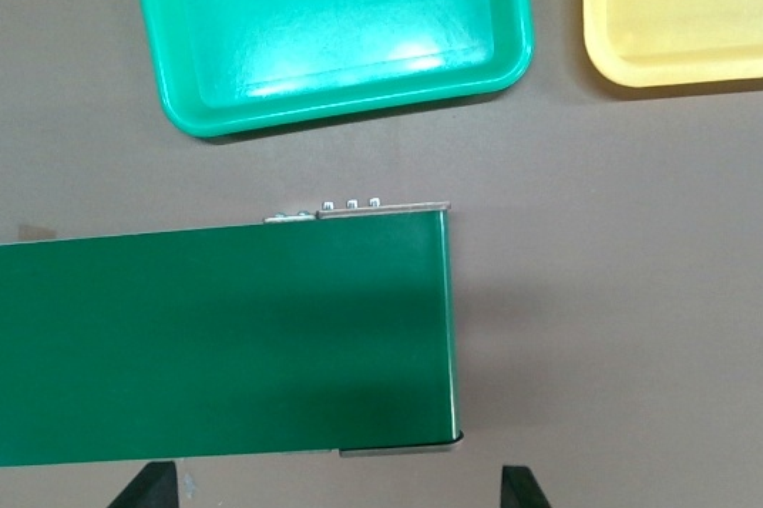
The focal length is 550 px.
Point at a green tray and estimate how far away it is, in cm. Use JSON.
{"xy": [274, 29], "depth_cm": 38.5}
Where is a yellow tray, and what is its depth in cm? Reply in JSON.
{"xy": [679, 7], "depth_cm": 37.2}
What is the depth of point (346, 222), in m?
0.34
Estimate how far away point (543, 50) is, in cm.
38.2
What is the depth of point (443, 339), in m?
0.35
